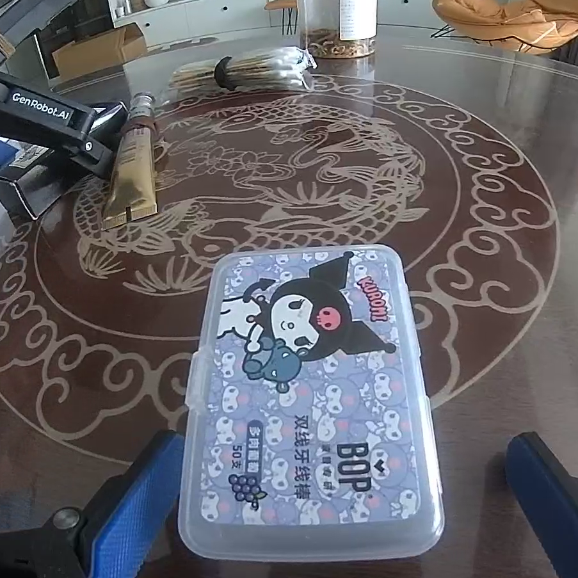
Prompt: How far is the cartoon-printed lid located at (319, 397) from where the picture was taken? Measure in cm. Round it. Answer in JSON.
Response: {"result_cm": 9}

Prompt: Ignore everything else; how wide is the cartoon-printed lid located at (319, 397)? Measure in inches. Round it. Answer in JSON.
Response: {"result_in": 2}

